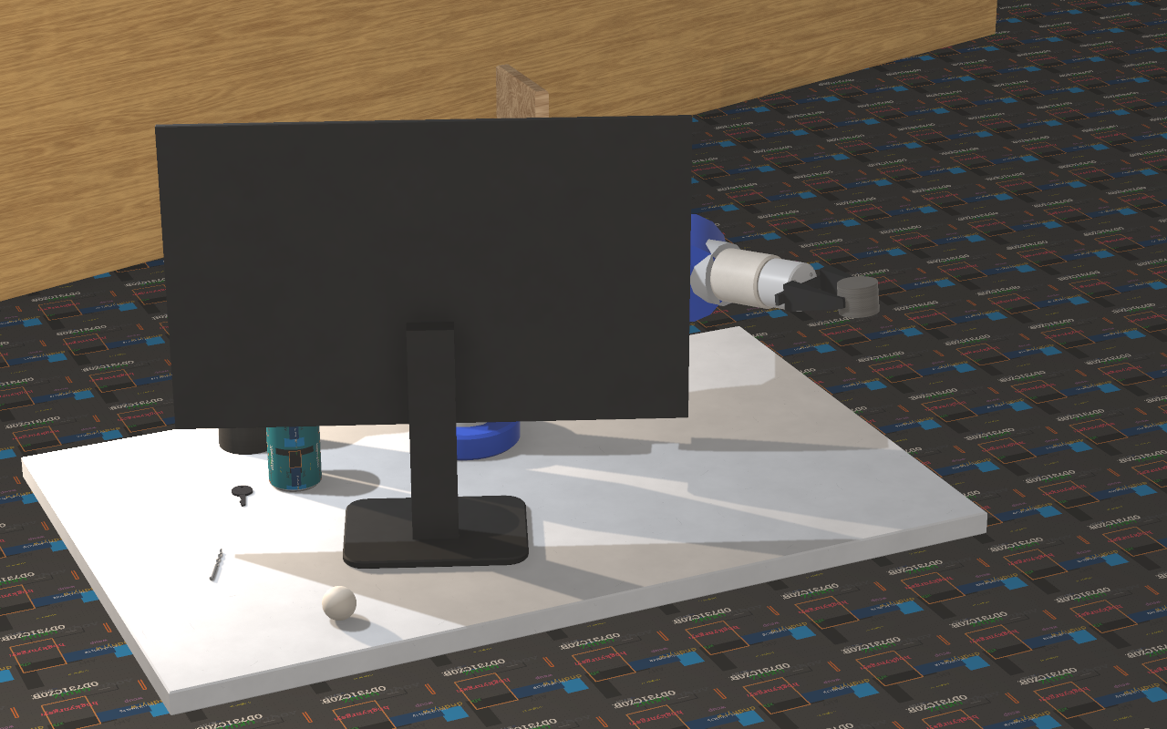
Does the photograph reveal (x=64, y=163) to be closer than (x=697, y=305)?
No

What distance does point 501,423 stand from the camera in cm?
351.0

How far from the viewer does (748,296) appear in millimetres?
3520

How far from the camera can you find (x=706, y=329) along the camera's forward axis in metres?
6.316

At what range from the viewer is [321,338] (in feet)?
10.450

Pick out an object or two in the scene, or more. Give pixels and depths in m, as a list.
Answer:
- cylinder (859, 296): 3.410 m
- ball (339, 603): 3.081 m

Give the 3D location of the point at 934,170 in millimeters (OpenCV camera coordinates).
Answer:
(939, -518, 7317)

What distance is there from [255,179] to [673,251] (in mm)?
485

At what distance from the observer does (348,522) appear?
3.307m

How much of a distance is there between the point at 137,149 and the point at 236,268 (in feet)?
11.631

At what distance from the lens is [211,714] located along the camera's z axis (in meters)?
4.739

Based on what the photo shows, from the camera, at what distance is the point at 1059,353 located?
243.41 inches

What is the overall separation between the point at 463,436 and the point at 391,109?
3.678 metres

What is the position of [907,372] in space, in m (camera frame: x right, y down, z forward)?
(0.720, 0.017, 6.086)

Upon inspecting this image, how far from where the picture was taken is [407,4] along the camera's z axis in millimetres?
6989

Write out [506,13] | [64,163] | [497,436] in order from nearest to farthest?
[497,436]
[64,163]
[506,13]

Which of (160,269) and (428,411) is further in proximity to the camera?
(160,269)

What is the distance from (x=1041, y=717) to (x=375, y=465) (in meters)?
1.701
